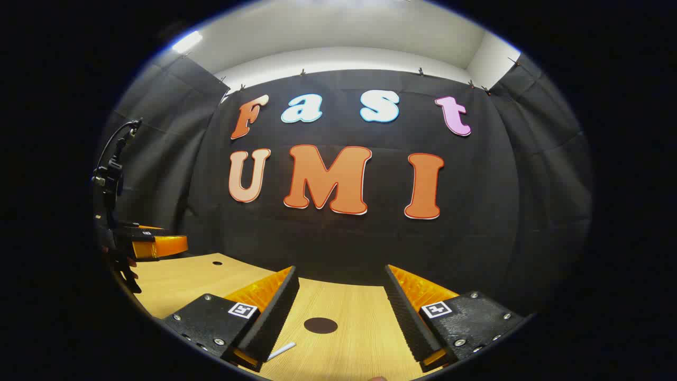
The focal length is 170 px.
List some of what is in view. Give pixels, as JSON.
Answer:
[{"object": "thin white toothbrush", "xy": [281, 350]}, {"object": "dark round coaster", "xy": [320, 325]}]

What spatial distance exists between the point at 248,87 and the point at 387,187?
4.134 ft

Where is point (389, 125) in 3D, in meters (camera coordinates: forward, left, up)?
(0.643, -0.205, 0.339)

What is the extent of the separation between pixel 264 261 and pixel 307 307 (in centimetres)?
40.9

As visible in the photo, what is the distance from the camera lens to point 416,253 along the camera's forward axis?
60.0cm

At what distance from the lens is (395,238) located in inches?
24.49

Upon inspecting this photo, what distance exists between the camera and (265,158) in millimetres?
761

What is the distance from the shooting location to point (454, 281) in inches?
21.35

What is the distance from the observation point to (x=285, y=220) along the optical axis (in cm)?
72.1

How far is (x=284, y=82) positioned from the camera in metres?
0.784

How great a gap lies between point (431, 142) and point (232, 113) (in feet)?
3.985

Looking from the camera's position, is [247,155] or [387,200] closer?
[387,200]

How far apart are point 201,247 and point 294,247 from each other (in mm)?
761

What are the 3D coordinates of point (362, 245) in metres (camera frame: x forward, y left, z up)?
(0.649, -0.086, -0.225)

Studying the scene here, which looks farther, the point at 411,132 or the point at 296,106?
the point at 296,106

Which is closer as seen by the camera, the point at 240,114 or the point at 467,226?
the point at 467,226

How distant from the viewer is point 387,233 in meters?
0.630

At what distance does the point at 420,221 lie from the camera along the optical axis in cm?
60.2
